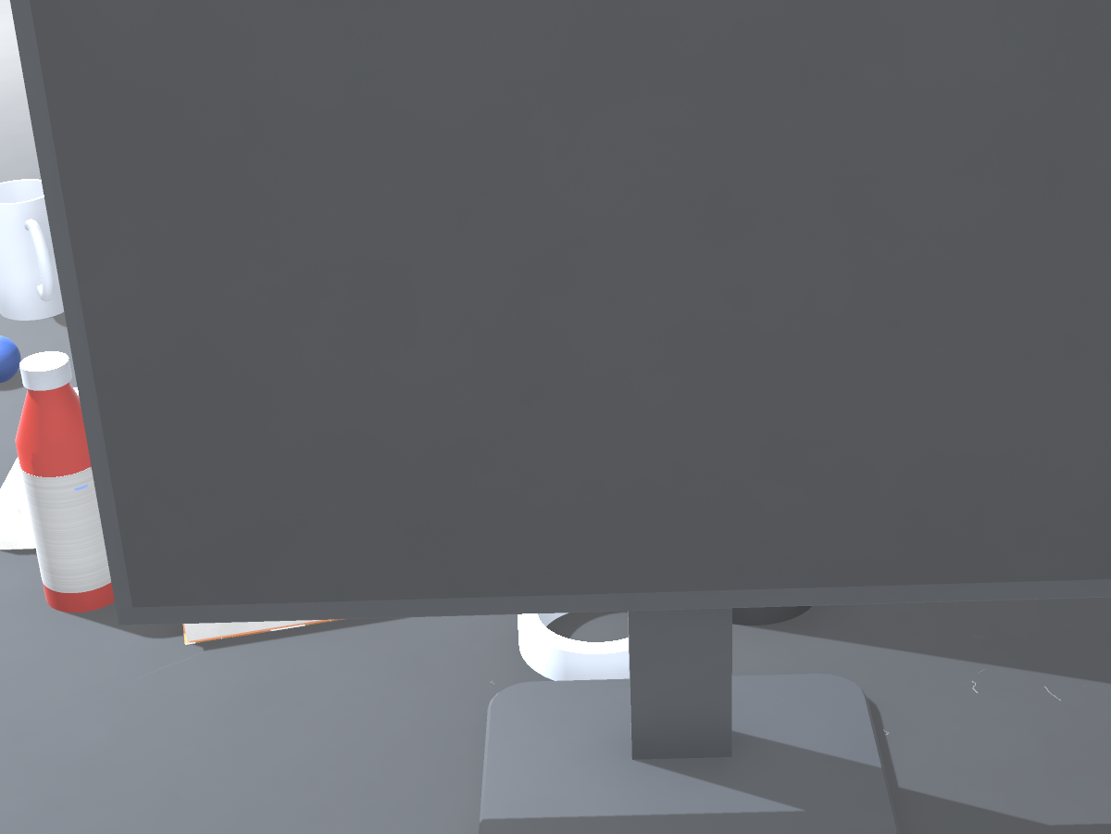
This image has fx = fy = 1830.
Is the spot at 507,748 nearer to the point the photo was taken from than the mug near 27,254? yes
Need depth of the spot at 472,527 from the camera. approximately 93.4 cm
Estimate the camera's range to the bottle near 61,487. approximately 114.8 cm
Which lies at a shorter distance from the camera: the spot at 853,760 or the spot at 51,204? the spot at 51,204
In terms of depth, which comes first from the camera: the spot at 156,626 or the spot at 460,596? the spot at 460,596
